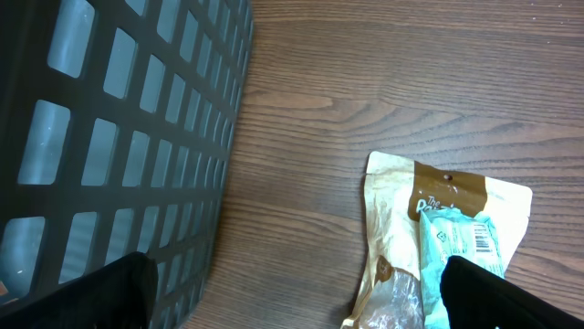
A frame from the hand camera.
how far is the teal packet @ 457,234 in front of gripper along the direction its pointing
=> It's 126 millimetres.
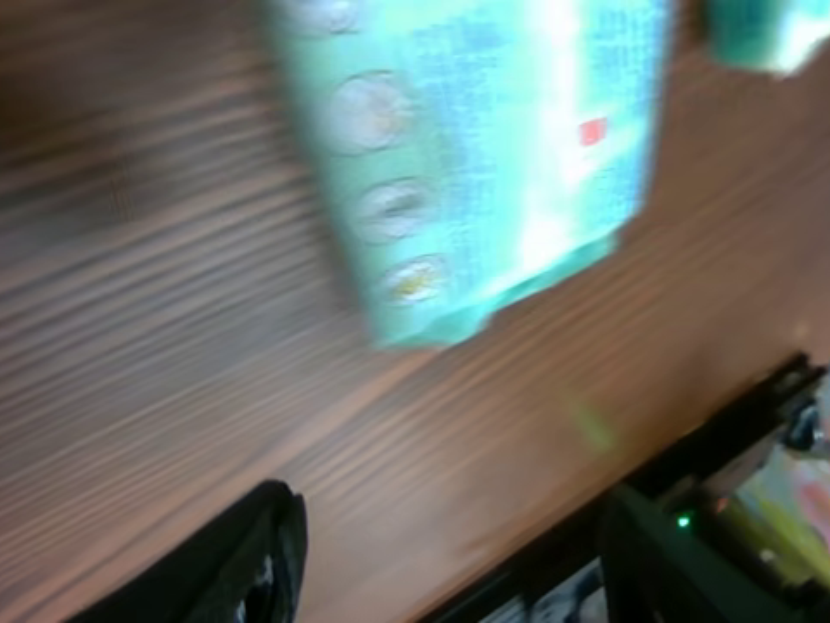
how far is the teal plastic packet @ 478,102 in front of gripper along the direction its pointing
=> It's 30 millimetres.
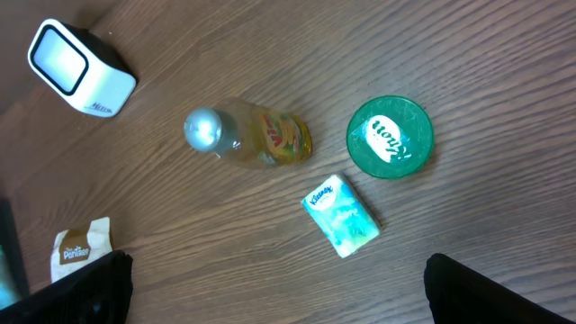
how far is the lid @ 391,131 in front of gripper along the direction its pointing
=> It's 139 millimetres.
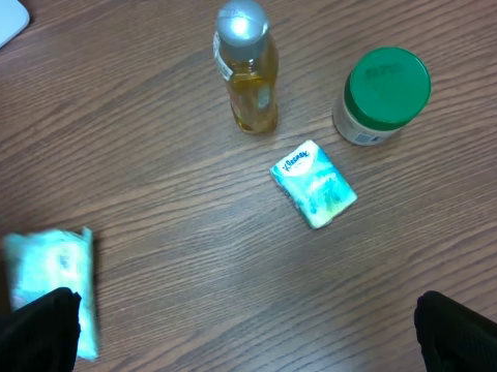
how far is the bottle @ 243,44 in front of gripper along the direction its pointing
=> It's 148 millimetres.
